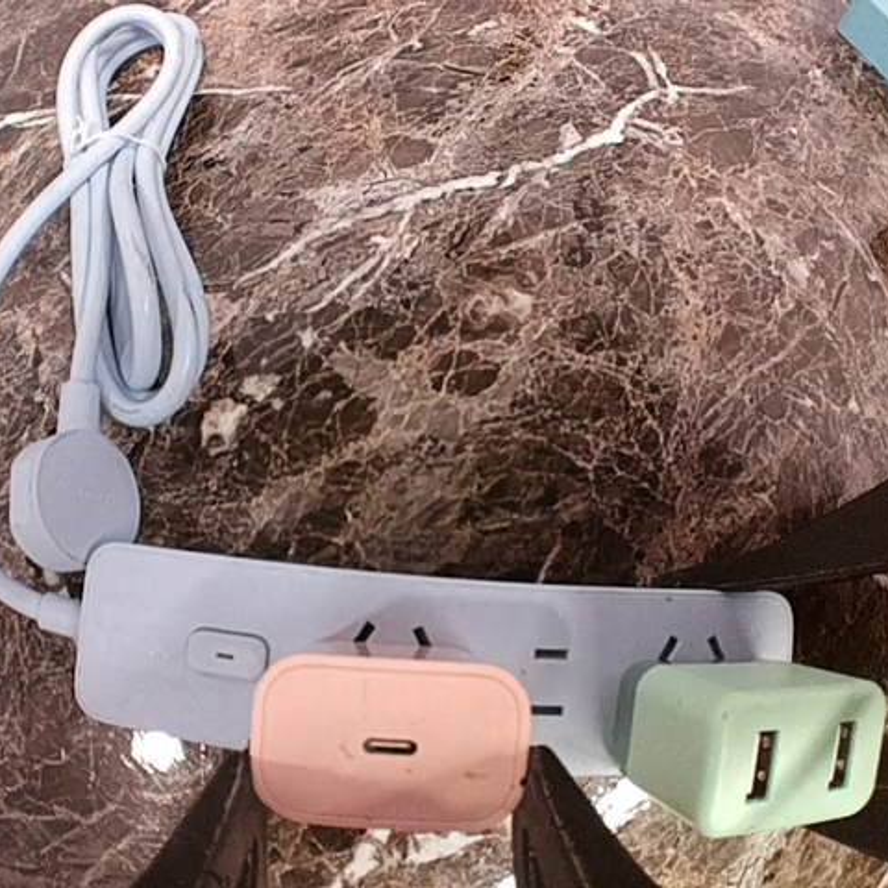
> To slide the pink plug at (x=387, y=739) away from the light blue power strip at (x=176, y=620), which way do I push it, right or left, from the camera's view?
right
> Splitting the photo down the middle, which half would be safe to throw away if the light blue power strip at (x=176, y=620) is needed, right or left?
right
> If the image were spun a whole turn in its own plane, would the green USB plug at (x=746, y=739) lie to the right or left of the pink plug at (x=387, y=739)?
right
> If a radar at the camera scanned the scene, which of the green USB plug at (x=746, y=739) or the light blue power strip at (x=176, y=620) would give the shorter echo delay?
the green USB plug
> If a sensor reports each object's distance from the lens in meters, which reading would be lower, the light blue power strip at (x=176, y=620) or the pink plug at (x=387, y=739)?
the pink plug
